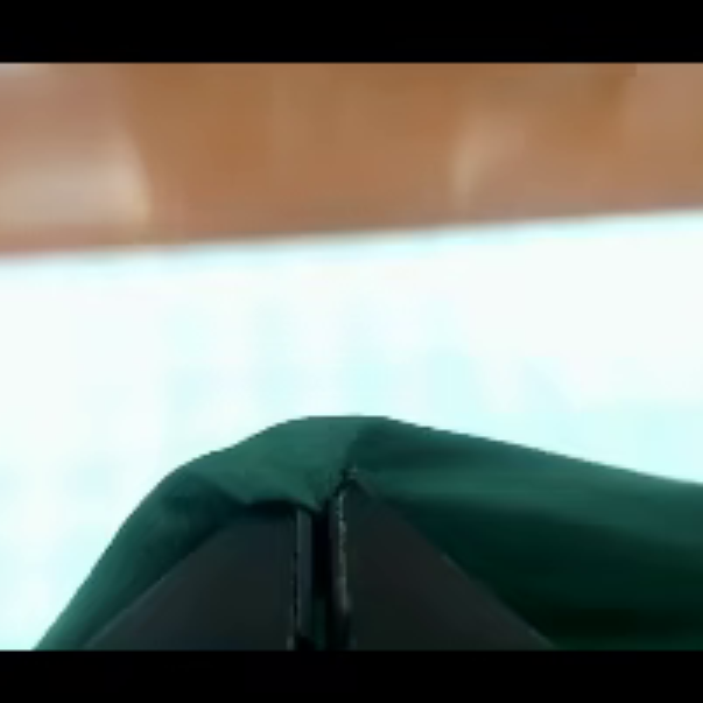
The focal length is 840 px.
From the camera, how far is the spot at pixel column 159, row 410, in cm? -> around 65.4 cm
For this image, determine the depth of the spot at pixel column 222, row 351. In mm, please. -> around 689 mm
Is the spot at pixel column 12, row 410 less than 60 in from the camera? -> yes
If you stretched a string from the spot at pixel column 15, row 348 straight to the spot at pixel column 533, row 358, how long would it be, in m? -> around 0.425 m
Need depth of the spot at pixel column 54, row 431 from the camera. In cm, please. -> around 63.9 cm
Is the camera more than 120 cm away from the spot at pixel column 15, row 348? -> no
